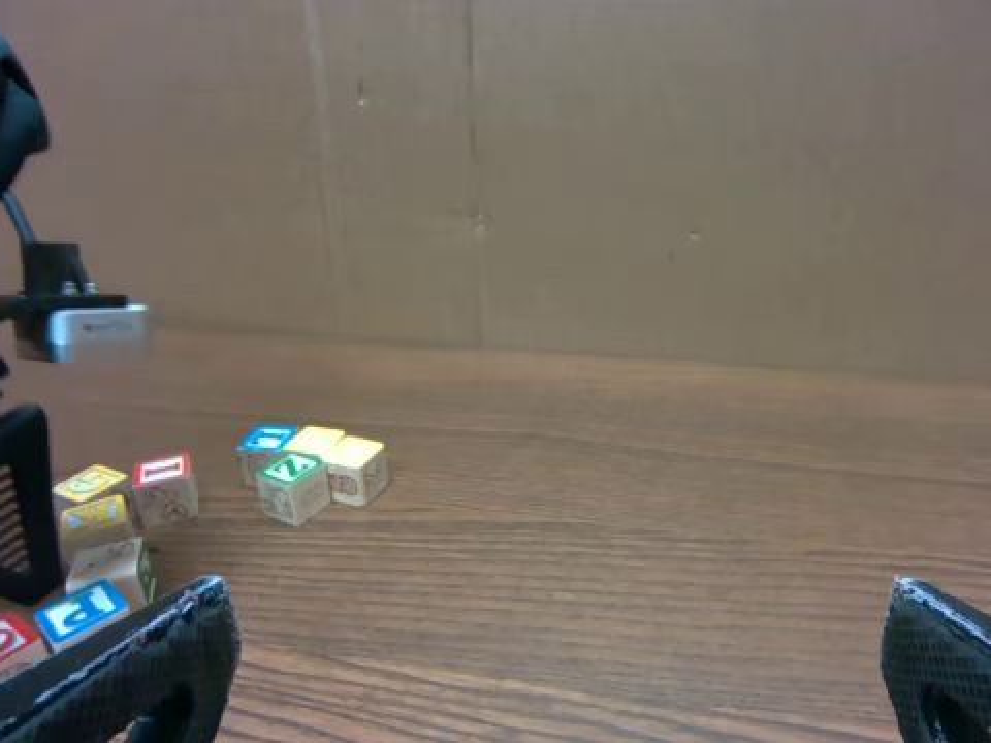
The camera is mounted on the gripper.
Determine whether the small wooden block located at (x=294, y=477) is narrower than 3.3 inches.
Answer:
yes
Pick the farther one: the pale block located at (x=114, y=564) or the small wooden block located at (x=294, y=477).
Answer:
Probably the small wooden block.
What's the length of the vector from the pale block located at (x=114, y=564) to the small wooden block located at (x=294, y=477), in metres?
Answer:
I'd say 0.099 metres.
